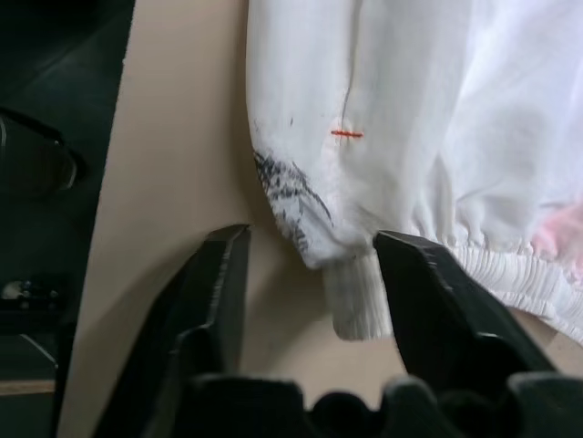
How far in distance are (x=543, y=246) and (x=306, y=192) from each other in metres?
0.095

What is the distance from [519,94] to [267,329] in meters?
0.112

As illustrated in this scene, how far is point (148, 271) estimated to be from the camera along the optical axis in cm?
9.8

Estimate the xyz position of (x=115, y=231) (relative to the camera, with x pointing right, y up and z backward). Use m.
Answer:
(-0.045, -0.004, -0.093)

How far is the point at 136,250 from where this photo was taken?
9.6cm

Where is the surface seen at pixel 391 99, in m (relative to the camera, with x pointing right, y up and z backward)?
(0.029, 0.033, -0.102)

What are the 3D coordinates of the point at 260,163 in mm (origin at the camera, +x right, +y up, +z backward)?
(-7, 14, -95)

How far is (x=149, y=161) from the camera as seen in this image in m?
0.093

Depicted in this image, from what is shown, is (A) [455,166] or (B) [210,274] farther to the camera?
(A) [455,166]

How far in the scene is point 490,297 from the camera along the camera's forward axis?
68 millimetres

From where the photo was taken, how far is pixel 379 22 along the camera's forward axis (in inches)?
3.86

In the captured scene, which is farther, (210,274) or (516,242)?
(516,242)

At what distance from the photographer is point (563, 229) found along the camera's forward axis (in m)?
0.131

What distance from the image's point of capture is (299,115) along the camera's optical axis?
0.318 ft

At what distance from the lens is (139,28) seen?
8.9 cm

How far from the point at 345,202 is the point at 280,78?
0.126 feet

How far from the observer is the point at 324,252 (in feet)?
0.324

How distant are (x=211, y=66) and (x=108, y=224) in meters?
0.049

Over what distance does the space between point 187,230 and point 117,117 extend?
3.4cm

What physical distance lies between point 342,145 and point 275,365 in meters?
0.072

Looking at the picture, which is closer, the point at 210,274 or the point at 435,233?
the point at 210,274
